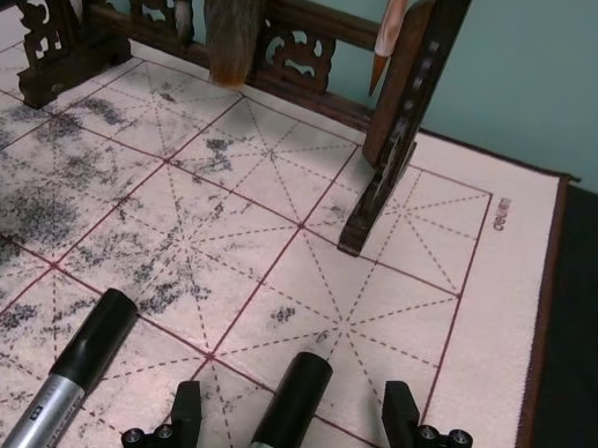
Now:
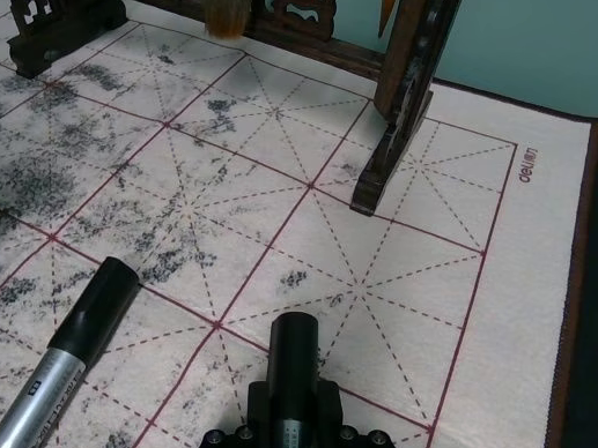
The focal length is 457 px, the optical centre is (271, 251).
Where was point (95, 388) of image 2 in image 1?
[92, 414]
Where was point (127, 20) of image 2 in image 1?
[131, 57]
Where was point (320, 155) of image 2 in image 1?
[311, 196]
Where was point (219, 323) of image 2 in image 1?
[212, 355]
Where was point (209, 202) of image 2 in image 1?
[206, 238]
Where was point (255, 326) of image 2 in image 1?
[245, 358]
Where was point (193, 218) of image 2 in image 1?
[190, 253]
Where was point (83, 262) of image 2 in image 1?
[84, 291]
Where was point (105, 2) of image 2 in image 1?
[112, 41]
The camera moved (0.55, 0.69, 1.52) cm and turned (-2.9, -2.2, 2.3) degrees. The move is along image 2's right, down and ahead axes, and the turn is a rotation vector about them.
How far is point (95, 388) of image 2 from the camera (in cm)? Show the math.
Same point in image 1: (92, 414)
Lens distortion: small
With the camera's turn undone = (92, 414) rotated by (2.9, 2.2, -2.3) degrees = (121, 393)
Parallax in x = 121 - 95 = 26 px
Pixels from centre = 121 - 271 = -150 px
Depth = (focal length · move right - pixels from centre · move ahead) / parallax = (457 · 0.55 - (-150) · 1.52) / 26 = (251.35 - (-228)) / 26 = 479.35 / 26 = 18.4 cm
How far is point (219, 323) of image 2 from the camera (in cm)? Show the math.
Same point in image 1: (212, 355)
Lens distortion: small
With the camera's turn undone = (212, 355) rotated by (2.9, 2.2, -2.3) degrees = (234, 332)
Parallax in x = 234 - 219 = 15 px
Pixels from centre = 234 - 271 = -37 px
Depth = (focal length · move right - pixels from centre · move ahead) / parallax = (457 · 0.55 - (-37) · 1.52) / 15 = (251.35 - (-56.24)) / 15 = 307.59 / 15 = 20.5 cm
